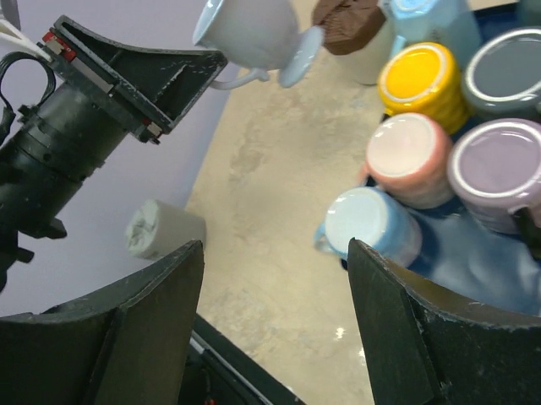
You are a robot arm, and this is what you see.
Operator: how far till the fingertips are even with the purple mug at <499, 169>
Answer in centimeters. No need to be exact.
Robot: Roughly 12 centimeters.
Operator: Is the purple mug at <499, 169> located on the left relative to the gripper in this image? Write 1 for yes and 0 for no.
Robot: 0
